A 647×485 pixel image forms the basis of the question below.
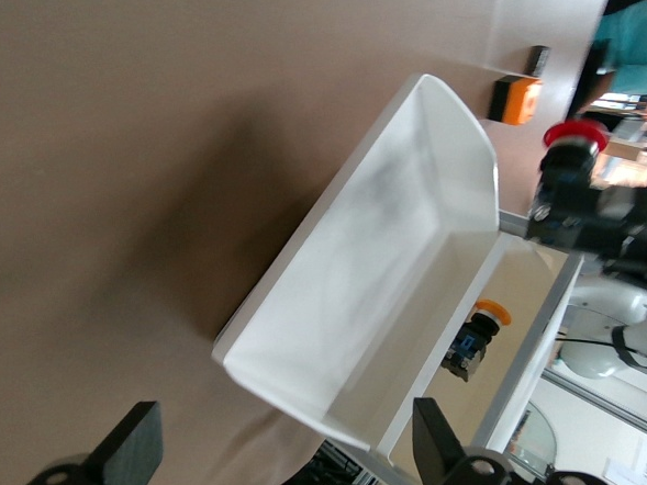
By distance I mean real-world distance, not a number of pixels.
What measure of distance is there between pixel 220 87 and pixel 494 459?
0.343 metres

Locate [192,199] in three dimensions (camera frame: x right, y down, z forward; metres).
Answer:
(-0.119, -0.039, 0.384)

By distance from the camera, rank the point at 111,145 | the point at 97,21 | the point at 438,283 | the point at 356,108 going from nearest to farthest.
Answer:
the point at 97,21, the point at 111,145, the point at 438,283, the point at 356,108

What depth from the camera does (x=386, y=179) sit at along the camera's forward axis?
0.349 metres

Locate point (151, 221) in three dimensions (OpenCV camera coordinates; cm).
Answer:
(-14.7, -1.8, 35.9)

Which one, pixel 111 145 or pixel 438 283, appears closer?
pixel 111 145

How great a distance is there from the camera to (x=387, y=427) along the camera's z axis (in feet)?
1.226

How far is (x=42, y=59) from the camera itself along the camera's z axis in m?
0.257

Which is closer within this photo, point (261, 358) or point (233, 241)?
point (261, 358)

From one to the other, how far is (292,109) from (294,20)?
8.2cm

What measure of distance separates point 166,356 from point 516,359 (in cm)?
33.4

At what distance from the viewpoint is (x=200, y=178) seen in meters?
0.383

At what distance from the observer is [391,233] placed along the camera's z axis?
1.296ft

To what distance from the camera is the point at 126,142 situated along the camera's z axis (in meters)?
0.316

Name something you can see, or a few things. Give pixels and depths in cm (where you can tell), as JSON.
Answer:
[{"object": "drawer", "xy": [379, 266], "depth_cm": 40.0}, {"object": "yellow-capped switch", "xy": [477, 338], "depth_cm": 41.1}, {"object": "held red button", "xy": [576, 141]}]

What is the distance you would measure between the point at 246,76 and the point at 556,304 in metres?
0.341

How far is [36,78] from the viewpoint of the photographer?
0.258 m

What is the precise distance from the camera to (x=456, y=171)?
399 mm
